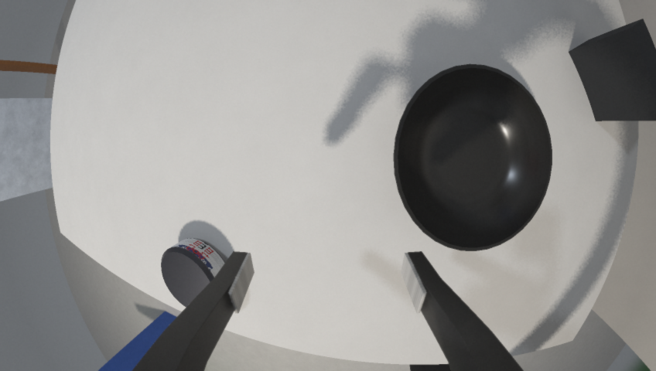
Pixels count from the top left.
> how much further does the gripper need to advance to be level with the can
Tell me briefly.
Something like 66 millimeters.
> The bowl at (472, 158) — how far ahead of the fingertips along the approach axis? Tell me briefly.
Roughly 75 millimeters.
> What move in the plane normal to the approach direction makes the tool tip face the spot at (370, 198) head-on? Answer in a sentence.
Move 37 millimeters to the right and 4 millimeters up to align with the spot at (370, 198).
> How far must the jaws travel forward to reach the level of the spot at (370, 198)? Tell me briefly.
86 millimeters in the pointing direction.
> how much further does the gripper need to advance to be level with the spot at (390, 300)
Tell me briefly.
Still 66 millimeters.
> How far up or down in the gripper frame must the TCP shift to be aligned with the can? Answer in a sentence.
That's 67 millimeters down, gripper frame.
> Along the gripper's pointing direction, would the spot at (312, 28) lie beyond a 50 millimeters advance? (yes/no)
Yes
> up or down in the picture so the gripper points at the bowl
Answer in a sentence.
Shift up, then it points at the bowl.
